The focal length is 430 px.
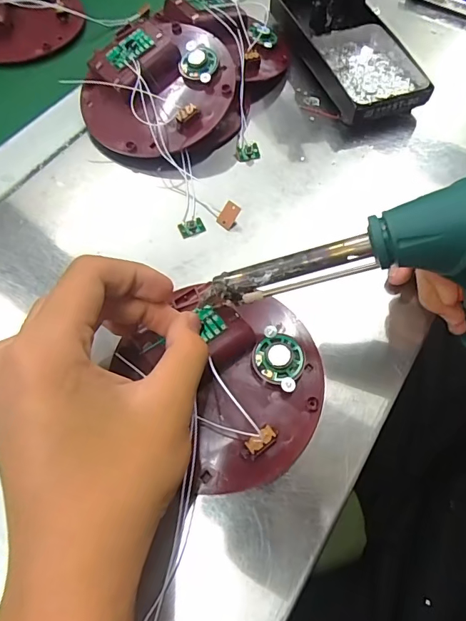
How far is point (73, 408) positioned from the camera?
0.548ft

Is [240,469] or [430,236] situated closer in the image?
[430,236]

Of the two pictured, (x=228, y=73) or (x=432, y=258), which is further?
(x=228, y=73)

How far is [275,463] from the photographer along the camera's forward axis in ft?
0.779

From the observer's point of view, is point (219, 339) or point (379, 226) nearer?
point (379, 226)

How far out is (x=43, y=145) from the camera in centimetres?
34.0

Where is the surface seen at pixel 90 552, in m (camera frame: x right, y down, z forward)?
(-0.050, 0.085, 0.158)

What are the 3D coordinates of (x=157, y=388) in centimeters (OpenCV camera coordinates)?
(-3.3, 3.4, 19.2)

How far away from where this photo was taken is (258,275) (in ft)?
0.730

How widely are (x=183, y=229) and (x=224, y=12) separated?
20.9 cm

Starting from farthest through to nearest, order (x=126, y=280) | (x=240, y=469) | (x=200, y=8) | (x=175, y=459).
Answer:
(x=200, y=8), (x=240, y=469), (x=126, y=280), (x=175, y=459)

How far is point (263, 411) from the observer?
0.245 m

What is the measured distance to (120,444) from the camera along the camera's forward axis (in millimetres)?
172

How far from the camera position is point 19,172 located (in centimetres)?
32.5

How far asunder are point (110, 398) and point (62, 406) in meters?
0.020

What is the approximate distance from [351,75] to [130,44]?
0.604ft

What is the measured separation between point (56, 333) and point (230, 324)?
105 millimetres

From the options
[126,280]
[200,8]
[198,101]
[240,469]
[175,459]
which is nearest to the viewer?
[175,459]

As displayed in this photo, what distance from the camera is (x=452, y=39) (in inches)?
17.35

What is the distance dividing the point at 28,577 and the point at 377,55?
438 mm

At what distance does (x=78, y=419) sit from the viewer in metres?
0.167

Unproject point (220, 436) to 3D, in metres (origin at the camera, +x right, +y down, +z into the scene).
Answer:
(-0.006, 0.069, 0.240)
